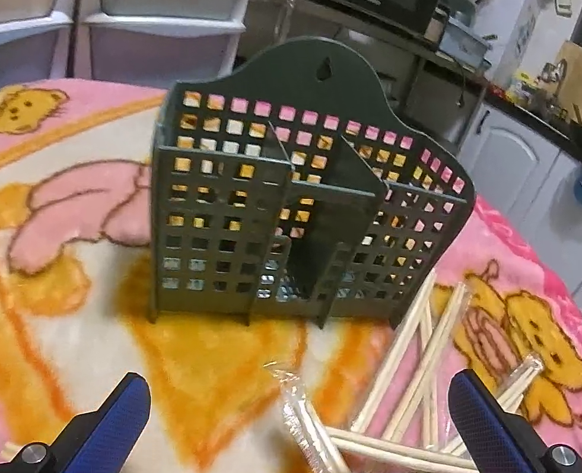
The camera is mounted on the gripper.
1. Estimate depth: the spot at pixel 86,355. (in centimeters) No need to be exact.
approximately 17 cm
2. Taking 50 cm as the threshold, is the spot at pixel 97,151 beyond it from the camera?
no
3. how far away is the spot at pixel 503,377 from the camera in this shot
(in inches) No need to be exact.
approximately 10 in
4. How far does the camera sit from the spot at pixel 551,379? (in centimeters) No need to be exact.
approximately 25 cm
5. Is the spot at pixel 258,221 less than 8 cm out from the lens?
no
